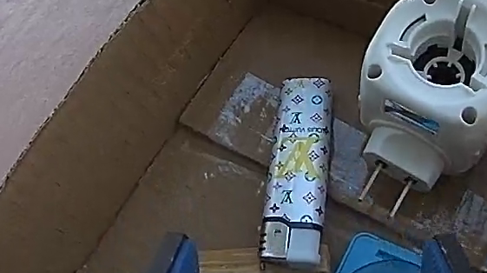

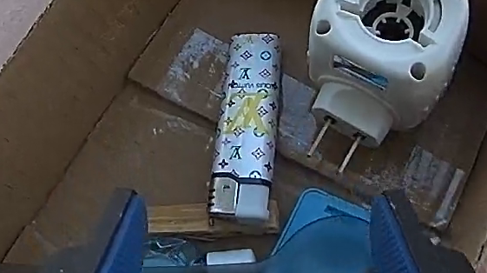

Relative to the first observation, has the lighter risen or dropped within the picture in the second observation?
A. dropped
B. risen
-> B
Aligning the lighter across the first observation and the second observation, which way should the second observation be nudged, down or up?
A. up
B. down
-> B
